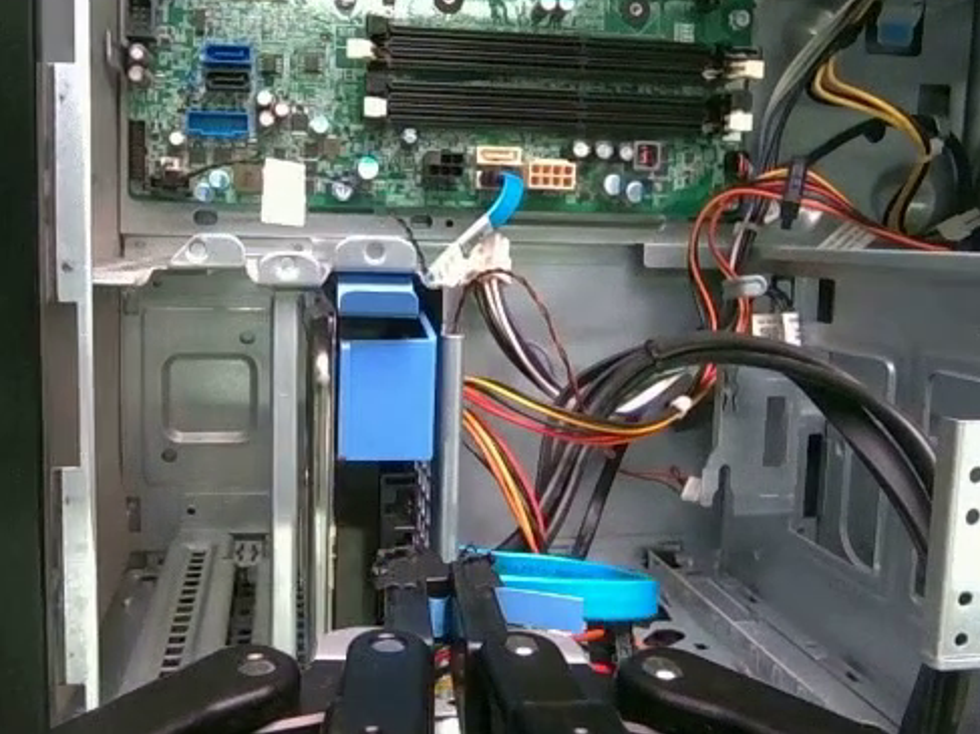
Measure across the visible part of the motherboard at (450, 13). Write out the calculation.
Actual size: about 24.2 cm
Edges: (123, 13), (751, 13)
Apparent size = 751 - 123 = 628 px
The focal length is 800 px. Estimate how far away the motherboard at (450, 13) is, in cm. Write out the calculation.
Distance = focal length * actual size / apparent size = 800 * 24.2 / 628 = 30.8 cm
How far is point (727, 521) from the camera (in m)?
0.33
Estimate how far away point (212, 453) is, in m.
0.32
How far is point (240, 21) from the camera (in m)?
0.29
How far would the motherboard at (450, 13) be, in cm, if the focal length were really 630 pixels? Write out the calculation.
Distance = focal length * actual size / apparent size = 630 * 24.2 / 628 = 24.3 cm
